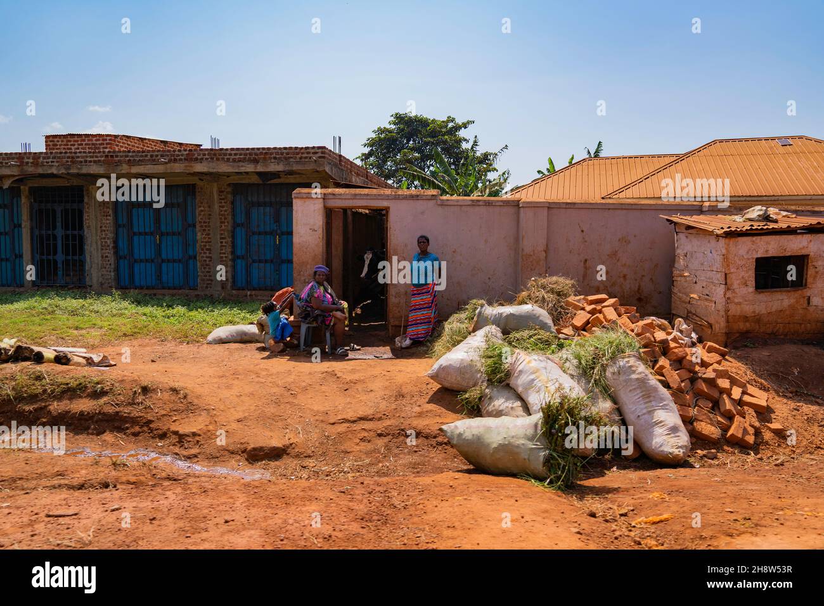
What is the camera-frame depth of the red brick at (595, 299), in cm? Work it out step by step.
Opposite edges: (586, 300), (608, 298)
Real size parallel to the image plane ≈ 29.6 cm
Apparent size = sqrt((608 - 586)^2 + (300 - 298)^2) = 22 px
Focal length ≈ 600 px
Depth = focal length * real size / apparent size = 600 * 29.6 / 22 = 807.3 cm
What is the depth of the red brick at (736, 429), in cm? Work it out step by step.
Opposite edges: (743, 417), (731, 443)
Real size parallel to the image plane ≈ 27.9 cm
Apparent size = sqrt((743 - 731)^2 + (443 - 417)^2) = 29 px
Depth = focal length * real size / apparent size = 600 * 27.9 / 29 = 577.2 cm
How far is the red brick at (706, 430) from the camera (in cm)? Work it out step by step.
Opposite edges: (692, 427), (721, 437)
Real size parallel to the image plane ≈ 30.6 cm
Apparent size = sqrt((721 - 692)^2 + (437 - 427)^2) = 31 px
Depth = focal length * real size / apparent size = 600 * 30.6 / 31 = 592.3 cm
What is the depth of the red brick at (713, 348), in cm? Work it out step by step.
Opposite edges: (701, 345), (728, 352)
Real size parallel to the image plane ≈ 32.4 cm
Apparent size = sqrt((728 - 701)^2 + (352 - 345)^2) = 28 px
Depth = focal length * real size / apparent size = 600 * 32.4 / 28 = 694.3 cm
